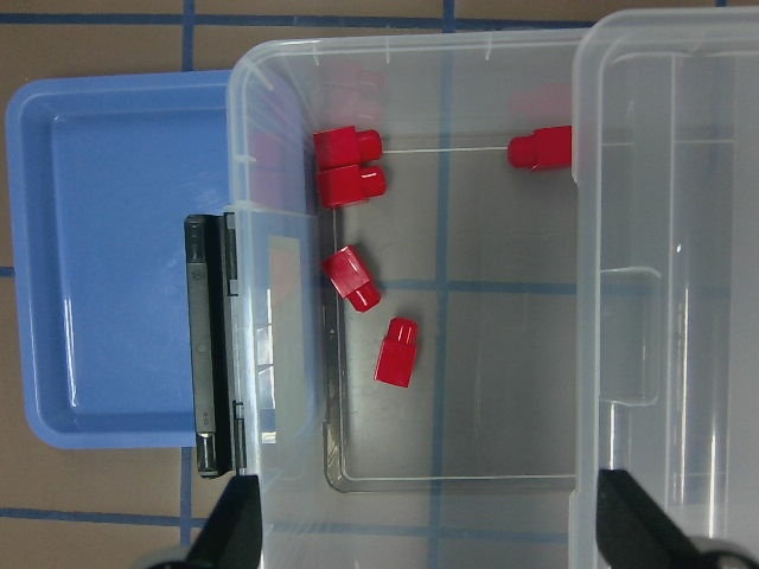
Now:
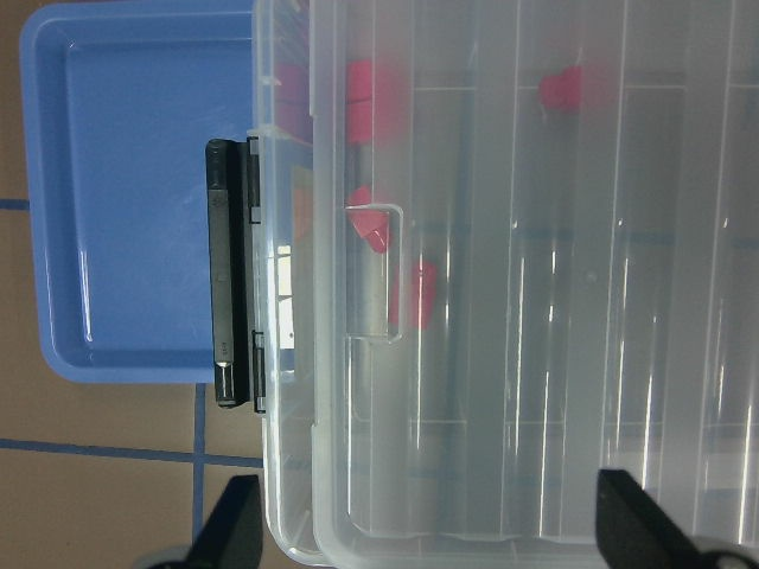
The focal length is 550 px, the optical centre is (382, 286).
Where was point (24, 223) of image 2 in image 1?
[9, 290]
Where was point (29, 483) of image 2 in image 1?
[13, 552]
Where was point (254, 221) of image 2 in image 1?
[232, 293]
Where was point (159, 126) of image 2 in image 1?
[143, 192]
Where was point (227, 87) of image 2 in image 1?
[208, 153]
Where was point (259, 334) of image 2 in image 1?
[239, 405]
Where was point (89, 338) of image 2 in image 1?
[74, 403]
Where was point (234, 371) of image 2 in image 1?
[215, 441]
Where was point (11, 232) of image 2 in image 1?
out of view
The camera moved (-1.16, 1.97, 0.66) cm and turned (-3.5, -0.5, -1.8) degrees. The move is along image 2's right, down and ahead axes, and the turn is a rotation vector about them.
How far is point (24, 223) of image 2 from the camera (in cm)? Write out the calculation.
Same point in image 1: (9, 290)
Lens distortion: small
Corrected for the turn = (9, 290) rotated by (3.5, 0.5, 1.8) degrees = (16, 245)
Parallax in y = 245 − 223 = 22 px
Pixels from centre = 245 − 286 = -41 px
Depth = (focal length × move down − pixels from centre × move ahead) / parallax = (550 × 1.97 − (-41) × 0.66) / 22 = (1083.5 − (-27.06)) / 22 = 1110.56 / 22 = 50.5 cm
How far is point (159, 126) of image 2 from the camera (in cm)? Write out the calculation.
Same point in image 1: (143, 192)
Lens distortion: small
Corrected for the turn = (143, 192) rotated by (3.5, 0.5, 1.8) degrees = (149, 150)
Parallax in y = 150 − 126 = 24 px
Pixels from centre = 150 − 286 = -136 px
Depth = (focal length × move down − pixels from centre × move ahead) / parallax = (550 × 1.97 − (-136) × 0.66) / 24 = (1083.5 − (-89.76)) / 24 = 1173.26 / 24 = 48.9 cm
